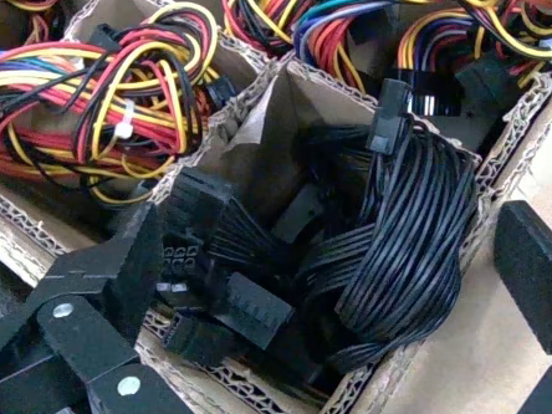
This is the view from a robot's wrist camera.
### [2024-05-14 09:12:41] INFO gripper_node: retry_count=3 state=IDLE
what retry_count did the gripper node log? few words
3

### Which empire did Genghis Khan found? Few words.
The Mongol Empire

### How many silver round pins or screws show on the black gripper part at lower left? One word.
Two

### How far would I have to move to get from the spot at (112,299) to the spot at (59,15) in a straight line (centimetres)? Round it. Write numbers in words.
twenty centimetres

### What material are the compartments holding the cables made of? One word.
Cardboard

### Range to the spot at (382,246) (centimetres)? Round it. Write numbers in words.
fifteen centimetres

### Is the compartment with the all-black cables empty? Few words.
No, it isn't

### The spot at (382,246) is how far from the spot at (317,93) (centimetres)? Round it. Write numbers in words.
six centimetres

